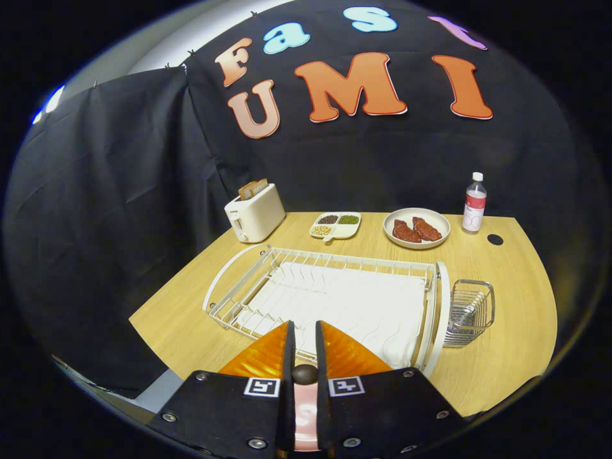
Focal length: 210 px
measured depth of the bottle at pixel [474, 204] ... 16in
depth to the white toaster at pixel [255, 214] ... 25in
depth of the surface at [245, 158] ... 37in
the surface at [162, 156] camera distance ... 31in
